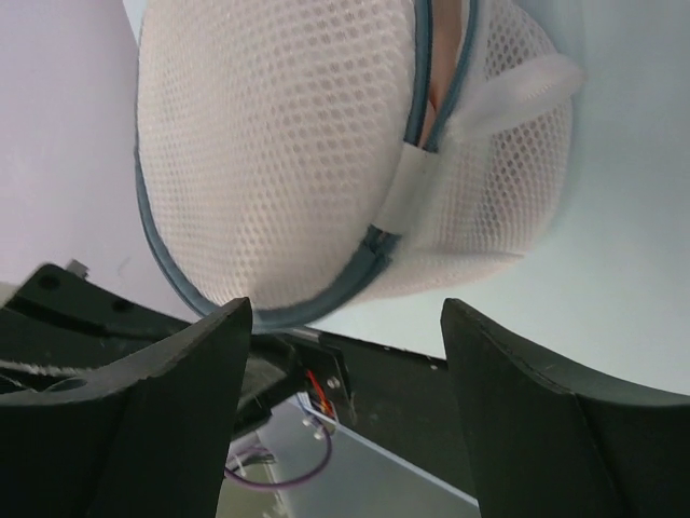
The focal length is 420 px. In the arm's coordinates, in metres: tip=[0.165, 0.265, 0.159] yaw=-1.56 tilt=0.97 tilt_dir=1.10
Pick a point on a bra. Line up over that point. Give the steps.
Bra: at (280, 140)
Where the gripper would land: (346, 309)
Offset right in the picture ≈ -0.023 m
Offset up in the picture ≈ 0.055 m
Picture right, in the arm's axes = (cos(yaw), sin(yaw)) = (cos(-1.56), sin(-1.56)) = (0.011, -1.000)
Picture up, in the arm's axes = (-sin(yaw), cos(yaw)) = (1.000, 0.011)
Move = offset right * picture right + offset up * picture up = -0.023 * (0.011, -1.000) + 0.055 * (1.000, 0.011) = (0.055, 0.024) m
New position = tip + move = (0.165, 0.265) + (0.055, 0.024) = (0.220, 0.289) m
Distance to move = sqrt(0.055^2 + 0.024^2) = 0.060 m
Lined up before moving (within 0.02 m)? 0.060 >= 0.02, so no
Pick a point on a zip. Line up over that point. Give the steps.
Zip: at (377, 243)
Where the gripper would land: (346, 309)
Offset right in the picture ≈ 0.007 m
Offset up in the picture ≈ 0.026 m
Picture right, in the arm's axes = (cos(yaw), sin(yaw)) = (cos(-1.56), sin(-1.56)) = (0.011, -1.000)
Picture up, in the arm's axes = (-sin(yaw), cos(yaw)) = (1.000, 0.011)
Move = offset right * picture right + offset up * picture up = 0.007 * (0.011, -1.000) + 0.026 * (1.000, 0.011) = (0.026, -0.007) m
New position = tip + move = (0.165, 0.265) + (0.026, -0.007) = (0.191, 0.258) m
Distance to move = sqrt(0.026^2 + (-0.007)^2) = 0.027 m
Lined up before moving (within 0.02 m)? 0.027 >= 0.02, so no
